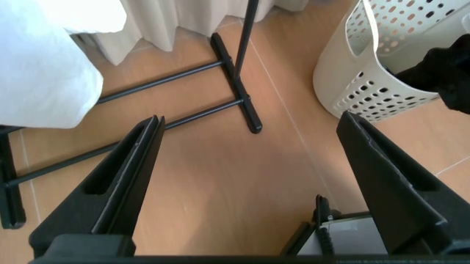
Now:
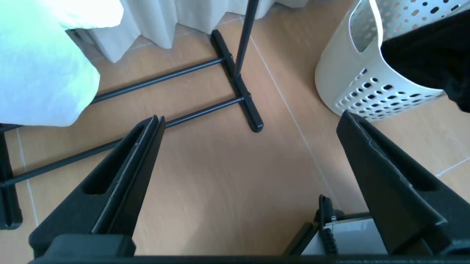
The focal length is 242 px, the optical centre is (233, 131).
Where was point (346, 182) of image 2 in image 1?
[344, 183]
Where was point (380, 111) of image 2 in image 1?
[376, 113]
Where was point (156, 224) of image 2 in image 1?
[157, 224]
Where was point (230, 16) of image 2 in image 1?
[229, 19]
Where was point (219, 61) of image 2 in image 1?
[219, 64]
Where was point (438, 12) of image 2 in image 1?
[434, 17]
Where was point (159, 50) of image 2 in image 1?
[160, 52]
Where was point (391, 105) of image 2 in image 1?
[387, 107]
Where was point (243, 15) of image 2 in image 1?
[242, 18]
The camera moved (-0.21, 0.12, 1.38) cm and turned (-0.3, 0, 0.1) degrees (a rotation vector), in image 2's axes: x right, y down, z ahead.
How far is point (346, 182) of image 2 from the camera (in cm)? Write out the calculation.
Same point in image 1: (344, 183)
Lens distortion: small
Without the rotation = (344, 183) rotated by (0.3, 0, -0.1) degrees = (344, 181)
Parallax in x = 344 - 346 = -2 px, too small to triangulate
Estimated depth ~ 79.3 cm
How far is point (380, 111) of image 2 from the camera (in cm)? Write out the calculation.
Same point in image 1: (376, 113)
Lens distortion: small
Without the rotation = (376, 113) rotated by (0.3, 0, -0.1) degrees = (376, 111)
Parallax in x = 376 - 380 = -4 px, too small to triangulate
Estimated depth ~ 70.5 cm
